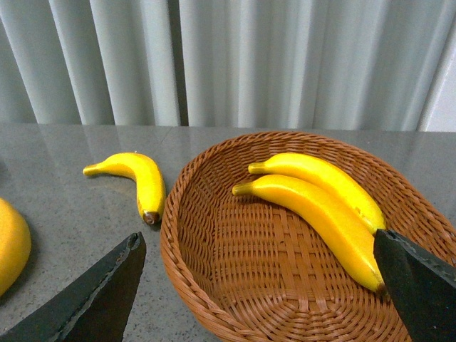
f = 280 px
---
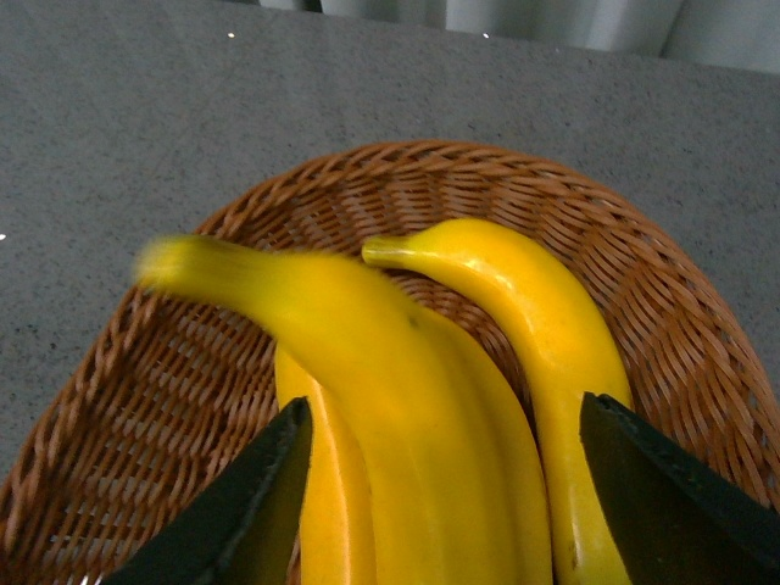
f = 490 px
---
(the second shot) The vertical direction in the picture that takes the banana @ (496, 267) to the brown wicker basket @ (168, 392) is down.
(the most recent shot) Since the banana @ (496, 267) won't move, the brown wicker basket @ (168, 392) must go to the right in the image to meet it.
